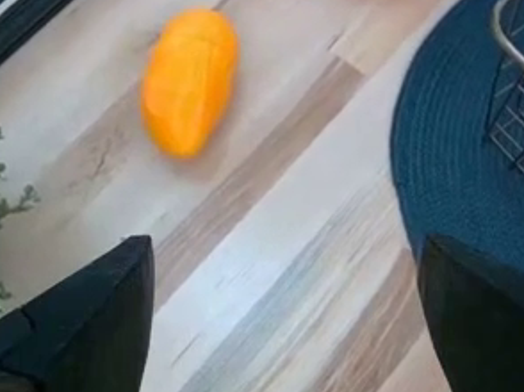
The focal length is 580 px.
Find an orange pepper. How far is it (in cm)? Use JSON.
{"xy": [188, 77], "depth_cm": 37.7}
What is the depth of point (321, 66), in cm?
42.6
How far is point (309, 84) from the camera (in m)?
0.422
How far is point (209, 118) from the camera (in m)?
0.377
